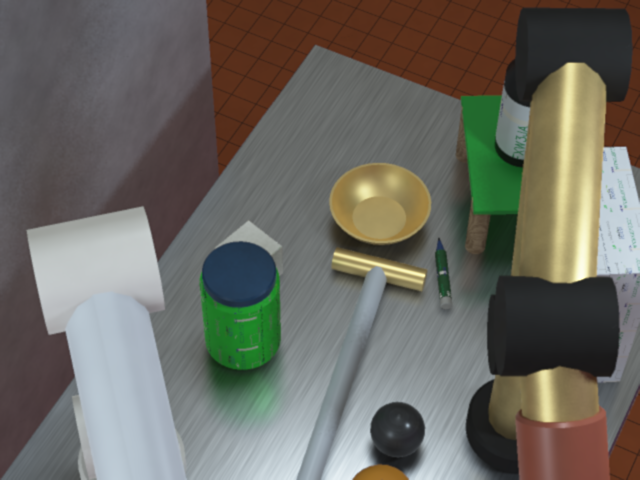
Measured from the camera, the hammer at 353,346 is 166 cm away.
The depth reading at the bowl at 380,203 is 181 cm.
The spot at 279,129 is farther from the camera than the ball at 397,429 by 32 cm.
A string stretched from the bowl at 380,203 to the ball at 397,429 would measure 35 cm.
